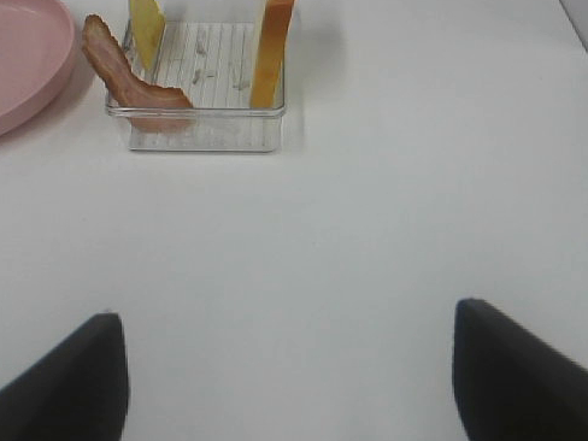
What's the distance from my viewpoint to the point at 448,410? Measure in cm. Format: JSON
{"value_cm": 35.0}

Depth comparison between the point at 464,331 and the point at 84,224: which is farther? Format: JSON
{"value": "point at 84,224"}

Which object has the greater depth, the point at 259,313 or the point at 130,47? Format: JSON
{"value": "point at 130,47"}

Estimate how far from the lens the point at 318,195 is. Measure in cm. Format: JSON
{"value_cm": 44.4}

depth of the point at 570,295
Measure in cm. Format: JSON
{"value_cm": 39.9}

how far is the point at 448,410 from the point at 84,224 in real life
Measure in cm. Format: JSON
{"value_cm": 26.7}

